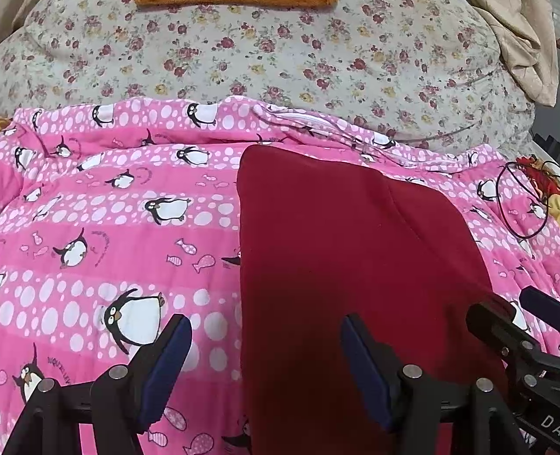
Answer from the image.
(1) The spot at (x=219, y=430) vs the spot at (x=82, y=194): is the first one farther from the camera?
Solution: Nope.
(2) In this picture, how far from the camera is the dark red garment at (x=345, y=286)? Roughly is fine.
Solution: It's about 15 centimetres away.
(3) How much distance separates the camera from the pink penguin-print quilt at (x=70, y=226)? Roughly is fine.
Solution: Approximately 24 centimetres.
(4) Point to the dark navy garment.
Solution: I can't find the dark navy garment in this picture.
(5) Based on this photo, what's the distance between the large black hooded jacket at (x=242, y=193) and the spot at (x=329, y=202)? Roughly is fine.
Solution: This image doesn't seem to have a large black hooded jacket in it.
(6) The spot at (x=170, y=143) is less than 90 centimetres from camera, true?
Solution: Yep.
